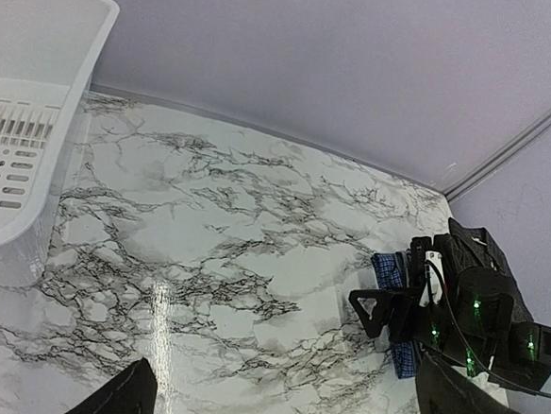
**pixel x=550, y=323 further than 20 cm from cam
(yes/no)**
yes

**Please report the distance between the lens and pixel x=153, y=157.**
About 43 cm.

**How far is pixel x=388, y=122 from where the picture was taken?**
That's 61 cm.

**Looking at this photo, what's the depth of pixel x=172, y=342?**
31 cm from the camera.

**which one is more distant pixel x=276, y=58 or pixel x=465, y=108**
Pixel x=465, y=108 sits farther back.

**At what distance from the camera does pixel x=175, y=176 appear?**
43 cm or so.

